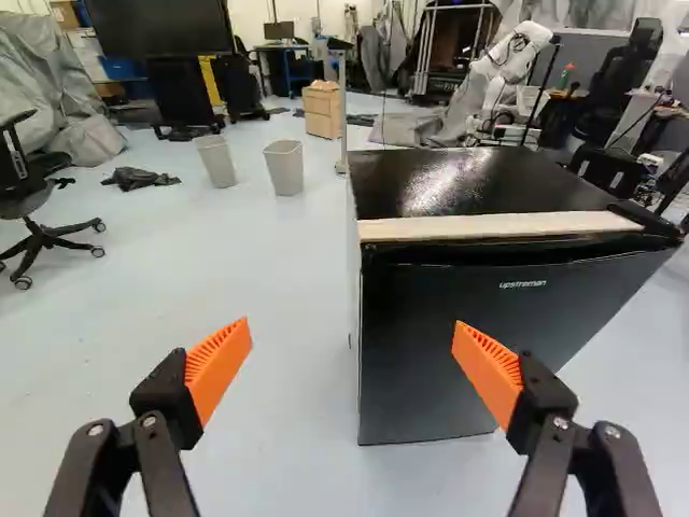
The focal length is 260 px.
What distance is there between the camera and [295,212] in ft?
6.397

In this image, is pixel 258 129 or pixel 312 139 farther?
pixel 258 129

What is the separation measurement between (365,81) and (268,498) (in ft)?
24.329

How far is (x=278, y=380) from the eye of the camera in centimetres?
97.7

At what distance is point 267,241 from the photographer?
5.478ft

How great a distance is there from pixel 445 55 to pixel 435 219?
17.220ft

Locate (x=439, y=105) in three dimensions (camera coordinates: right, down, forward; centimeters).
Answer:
(154.3, -302.3, 468.3)

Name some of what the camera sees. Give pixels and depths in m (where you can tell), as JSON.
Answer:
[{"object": "fridge", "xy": [431, 345], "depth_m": 0.466}, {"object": "floor", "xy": [241, 378]}, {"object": "pale strip", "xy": [501, 225], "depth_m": 0.374}, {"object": "door", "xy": [425, 307], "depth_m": 0.396}, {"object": "dark bracket", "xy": [646, 219], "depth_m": 0.375}]

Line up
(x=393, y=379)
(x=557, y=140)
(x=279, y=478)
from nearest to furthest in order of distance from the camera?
(x=393, y=379), (x=279, y=478), (x=557, y=140)

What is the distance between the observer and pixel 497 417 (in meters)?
0.129

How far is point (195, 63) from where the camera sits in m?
3.130

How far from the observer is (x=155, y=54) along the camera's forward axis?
281.3 cm

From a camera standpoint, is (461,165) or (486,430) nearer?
(461,165)

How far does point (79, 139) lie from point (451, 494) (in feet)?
15.460

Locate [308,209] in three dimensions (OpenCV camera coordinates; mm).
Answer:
(-364, -466, 1984)

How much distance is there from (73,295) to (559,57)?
4283 mm

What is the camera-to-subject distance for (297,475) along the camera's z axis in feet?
2.482

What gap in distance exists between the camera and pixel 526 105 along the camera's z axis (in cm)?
210.0
